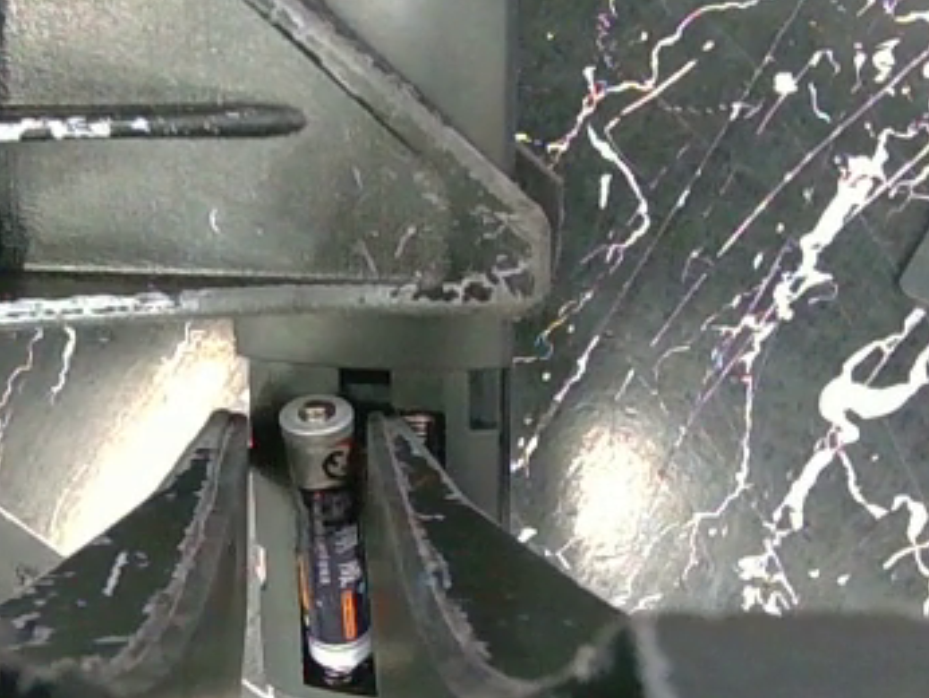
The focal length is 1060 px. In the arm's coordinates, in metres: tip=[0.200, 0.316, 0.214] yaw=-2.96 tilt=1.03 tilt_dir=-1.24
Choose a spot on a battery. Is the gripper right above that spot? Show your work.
Battery: pixel (318, 425)
Where the gripper would land: (312, 446)
Error right in the picture ≈ 0.003 m
Error up in the picture ≈ 0.002 m
Picture right, in the arm's axes = (cos(yaw), sin(yaw)) = (cos(-2.96), sin(-2.96)) = (-0.984, -0.181)
Picture up, in the arm's axes = (-sin(yaw), cos(yaw)) = (0.181, -0.984)
Move = error right × picture right + error up × picture up = 0.003 × (-0.984, -0.181) + 0.002 × (0.181, -0.984) = (-0.003, -0.003) m
Target = tip + move = (0.200, 0.316) + (-0.003, -0.003) = (0.197, 0.313) m
Length of the move = √((-0.003)² + (-0.003)²) = 0.004 m
Lined up (within 0.02 m)? 0.004 < 0.02, so yes
